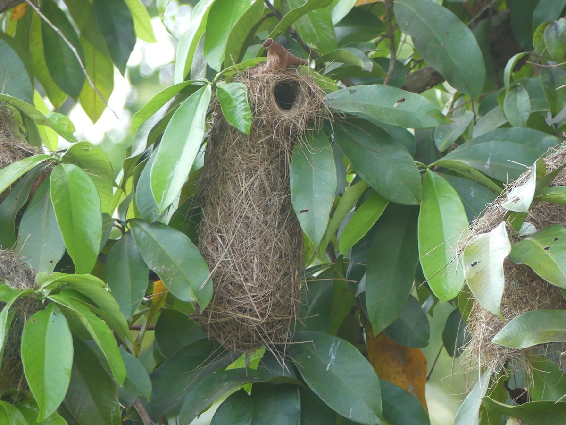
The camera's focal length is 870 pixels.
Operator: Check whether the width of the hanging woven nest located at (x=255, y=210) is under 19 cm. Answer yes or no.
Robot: Yes.
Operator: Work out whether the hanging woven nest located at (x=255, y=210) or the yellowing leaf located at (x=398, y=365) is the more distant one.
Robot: The yellowing leaf.
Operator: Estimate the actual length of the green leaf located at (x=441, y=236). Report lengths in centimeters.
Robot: 11.5 cm.
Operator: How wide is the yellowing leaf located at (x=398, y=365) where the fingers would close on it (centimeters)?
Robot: 4.7 cm.
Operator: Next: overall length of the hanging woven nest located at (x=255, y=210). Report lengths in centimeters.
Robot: 26.5 cm.
